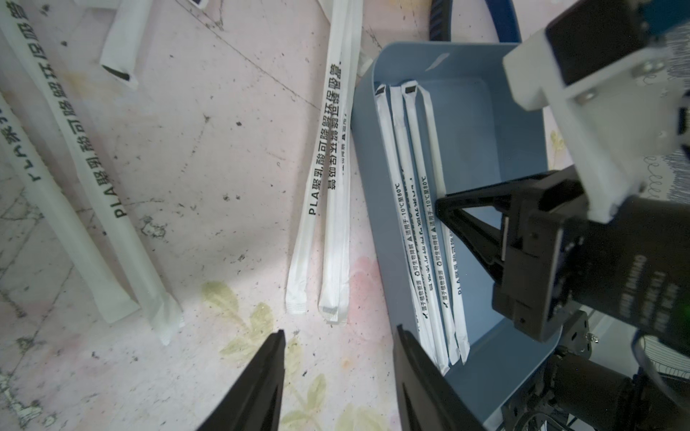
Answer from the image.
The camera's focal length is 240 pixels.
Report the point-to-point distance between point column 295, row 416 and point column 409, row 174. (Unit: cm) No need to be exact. approximately 18 centimeters
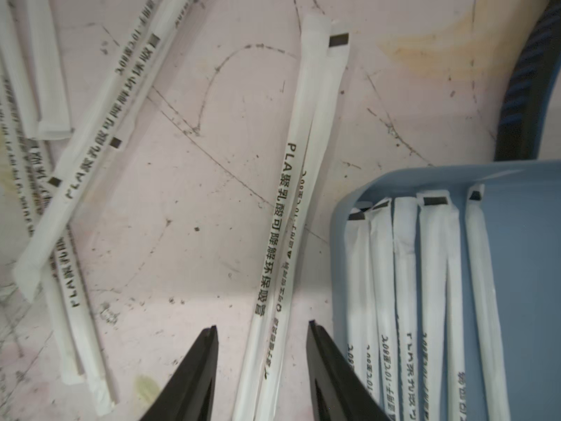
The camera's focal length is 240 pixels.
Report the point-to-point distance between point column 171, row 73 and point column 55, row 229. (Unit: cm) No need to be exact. approximately 11 centimeters
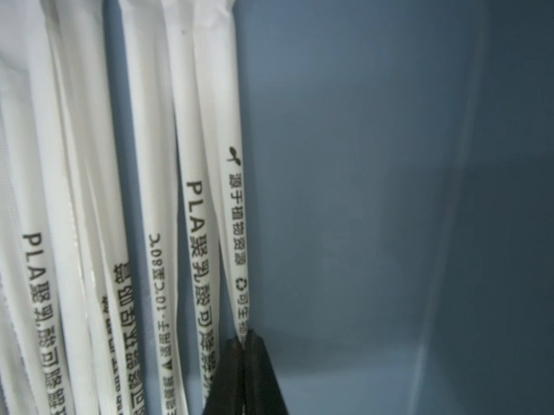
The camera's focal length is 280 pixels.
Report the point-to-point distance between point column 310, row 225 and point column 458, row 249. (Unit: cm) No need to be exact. approximately 5 centimeters
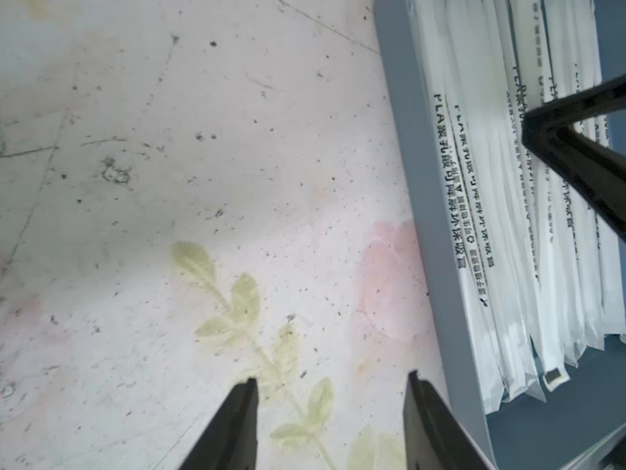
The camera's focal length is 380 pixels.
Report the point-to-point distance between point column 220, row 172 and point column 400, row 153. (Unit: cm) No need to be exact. approximately 10 centimeters
